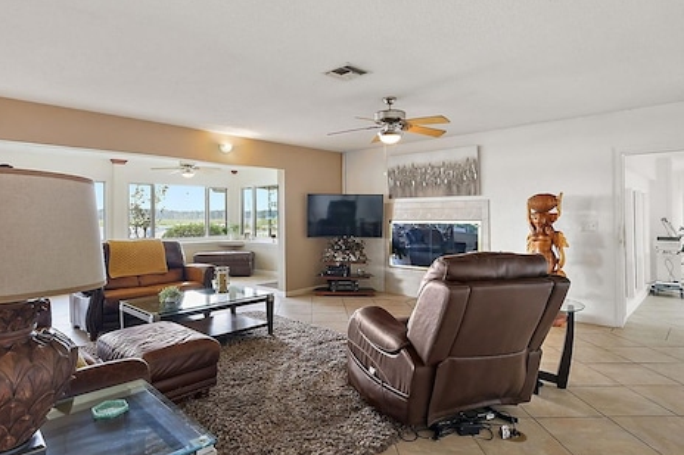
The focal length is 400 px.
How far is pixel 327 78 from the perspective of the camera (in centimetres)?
337

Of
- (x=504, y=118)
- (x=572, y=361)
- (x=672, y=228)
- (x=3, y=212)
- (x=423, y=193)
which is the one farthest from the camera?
(x=672, y=228)

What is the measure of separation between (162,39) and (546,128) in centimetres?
458

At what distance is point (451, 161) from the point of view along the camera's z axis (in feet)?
19.7

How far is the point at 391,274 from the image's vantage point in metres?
6.80

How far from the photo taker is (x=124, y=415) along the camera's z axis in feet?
4.71

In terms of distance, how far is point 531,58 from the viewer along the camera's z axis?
9.98ft

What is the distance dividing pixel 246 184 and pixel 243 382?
22.7 ft

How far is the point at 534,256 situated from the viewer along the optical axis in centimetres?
239

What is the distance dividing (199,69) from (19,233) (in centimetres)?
259

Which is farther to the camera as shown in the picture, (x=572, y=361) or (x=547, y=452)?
(x=572, y=361)

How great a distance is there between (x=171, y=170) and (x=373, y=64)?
6.37 metres

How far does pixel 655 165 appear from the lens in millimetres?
7482

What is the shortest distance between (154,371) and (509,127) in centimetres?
501

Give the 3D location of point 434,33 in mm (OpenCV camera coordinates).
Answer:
(581, -1248, 2580)

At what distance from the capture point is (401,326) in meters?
2.60

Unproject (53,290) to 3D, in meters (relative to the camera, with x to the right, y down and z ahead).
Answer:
(-0.69, 0.15, 0.92)

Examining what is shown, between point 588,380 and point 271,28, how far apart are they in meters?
3.48

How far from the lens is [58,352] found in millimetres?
1108

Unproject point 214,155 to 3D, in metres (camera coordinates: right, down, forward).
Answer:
(-1.77, -1.00, 5.42)

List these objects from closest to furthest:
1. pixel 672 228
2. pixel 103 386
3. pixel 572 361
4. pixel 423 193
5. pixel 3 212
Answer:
pixel 3 212, pixel 103 386, pixel 572 361, pixel 423 193, pixel 672 228

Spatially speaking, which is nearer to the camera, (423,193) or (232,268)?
(423,193)

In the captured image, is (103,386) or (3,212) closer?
(3,212)
